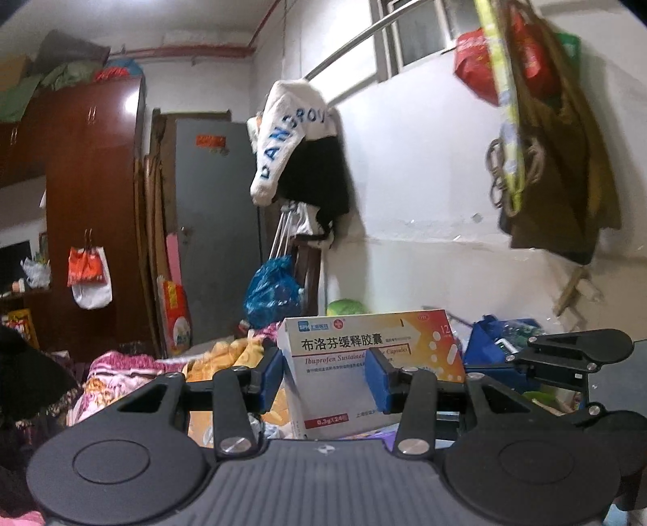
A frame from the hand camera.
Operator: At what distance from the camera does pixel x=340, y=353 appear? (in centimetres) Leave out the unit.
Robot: 15
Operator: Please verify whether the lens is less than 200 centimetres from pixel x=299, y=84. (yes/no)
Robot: yes
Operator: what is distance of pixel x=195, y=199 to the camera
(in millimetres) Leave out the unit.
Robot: 2333
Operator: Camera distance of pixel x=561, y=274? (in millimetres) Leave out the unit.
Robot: 598
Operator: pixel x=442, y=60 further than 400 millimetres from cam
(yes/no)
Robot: yes
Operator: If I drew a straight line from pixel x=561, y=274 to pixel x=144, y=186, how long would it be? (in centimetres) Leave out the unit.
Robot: 273
